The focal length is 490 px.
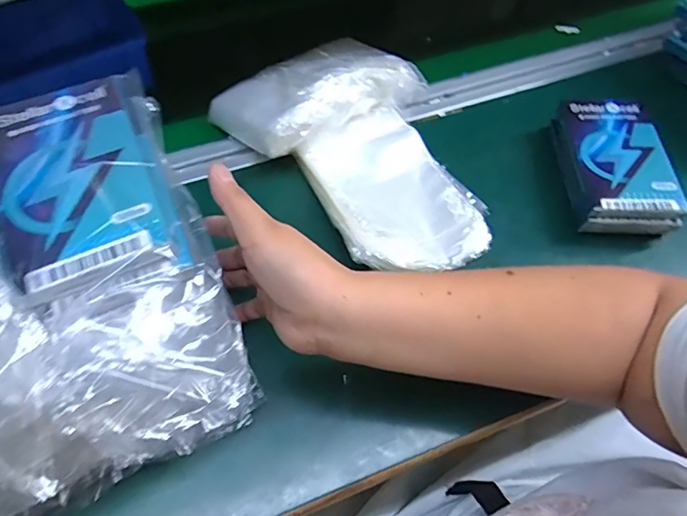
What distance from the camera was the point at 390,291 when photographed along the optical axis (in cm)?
27.5

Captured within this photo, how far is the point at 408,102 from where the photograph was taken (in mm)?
493

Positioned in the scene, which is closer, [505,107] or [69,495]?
[69,495]

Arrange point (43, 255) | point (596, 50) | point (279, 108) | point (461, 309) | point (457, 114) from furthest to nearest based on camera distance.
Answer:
point (596, 50), point (457, 114), point (279, 108), point (461, 309), point (43, 255)

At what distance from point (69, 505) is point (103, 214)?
19.7 centimetres

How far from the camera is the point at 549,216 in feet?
1.51

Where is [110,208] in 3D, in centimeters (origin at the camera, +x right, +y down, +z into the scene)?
(-11.9, -2.5, 24.3)

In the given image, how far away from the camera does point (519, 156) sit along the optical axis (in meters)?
0.50

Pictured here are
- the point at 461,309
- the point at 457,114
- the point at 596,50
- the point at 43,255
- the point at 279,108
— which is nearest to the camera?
the point at 43,255

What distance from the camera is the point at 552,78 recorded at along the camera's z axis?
22.85 inches

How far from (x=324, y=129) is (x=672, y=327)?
0.980 feet

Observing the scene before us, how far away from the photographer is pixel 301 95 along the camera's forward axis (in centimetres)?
42.2

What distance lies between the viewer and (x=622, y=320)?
0.27 m

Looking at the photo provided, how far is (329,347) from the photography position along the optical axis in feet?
0.92

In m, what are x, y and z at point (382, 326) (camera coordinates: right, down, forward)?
(0.021, 0.038, 0.269)

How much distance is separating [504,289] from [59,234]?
24.2cm

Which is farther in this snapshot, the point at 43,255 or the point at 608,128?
the point at 608,128

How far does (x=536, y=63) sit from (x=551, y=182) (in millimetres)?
188

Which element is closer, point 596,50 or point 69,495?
point 69,495

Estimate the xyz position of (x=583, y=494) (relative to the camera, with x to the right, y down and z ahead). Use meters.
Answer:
(0.148, 0.146, 0.310)

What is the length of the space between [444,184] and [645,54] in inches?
13.41

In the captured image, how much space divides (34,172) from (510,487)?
435 mm

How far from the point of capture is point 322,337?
0.28 meters
